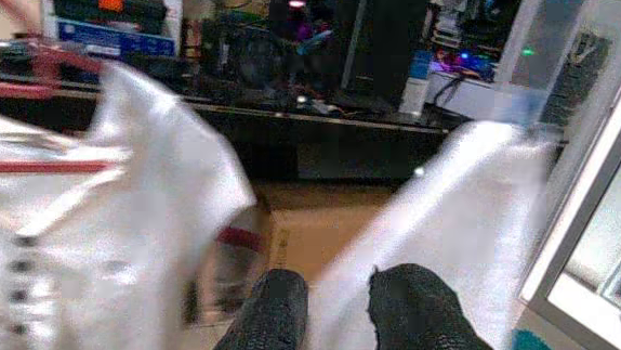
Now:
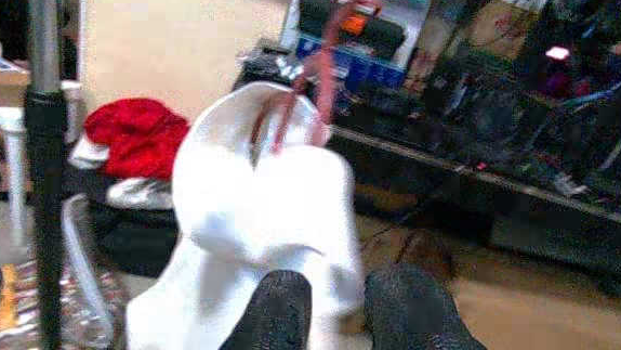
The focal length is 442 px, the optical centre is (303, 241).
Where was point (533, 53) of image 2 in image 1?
[281, 7]
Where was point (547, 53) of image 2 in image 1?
[289, 5]
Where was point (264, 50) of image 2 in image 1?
[15, 35]
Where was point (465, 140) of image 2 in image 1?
[240, 88]
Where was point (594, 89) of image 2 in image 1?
[325, 28]
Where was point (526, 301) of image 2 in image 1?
[328, 213]
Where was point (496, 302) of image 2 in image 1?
[303, 220]
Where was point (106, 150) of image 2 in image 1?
out of view
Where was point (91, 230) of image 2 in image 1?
out of view
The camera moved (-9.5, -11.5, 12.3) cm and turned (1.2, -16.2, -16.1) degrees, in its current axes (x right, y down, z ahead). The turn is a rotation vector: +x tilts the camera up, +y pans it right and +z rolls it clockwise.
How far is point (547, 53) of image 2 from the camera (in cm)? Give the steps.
In image 1: (289, 5)
Lens distortion: small
With the camera's turn undone = (289, 5) rotated by (-1.2, 16.2, 16.1) degrees = (483, 28)
Shift in x = 483 - 547 = -64 px
Pixels from centre = 483 - 303 = 180 px
Depth = (focal length * move right - pixels from centre * move ahead) / shift = (442 * (-9.5) - 180 * 12.3) / (-64) = (-4199 - 2214) / (-64) = -6413 / (-64) = 100.2 cm
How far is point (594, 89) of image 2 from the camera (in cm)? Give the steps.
In image 1: (325, 28)
Lens distortion: small
With the camera's turn undone = (325, 28) rotated by (-1.2, 16.2, 16.1) degrees = (516, 57)
Shift in x = 516 - 594 = -78 px
Pixels from centre = 516 - 303 = 213 px
Depth = (focal length * move right - pixels from centre * move ahead) / shift = (442 * (-9.5) - 213 * 12.3) / (-78) = (-4199 - 2619.9) / (-78) = -6818.9 / (-78) = 87.4 cm
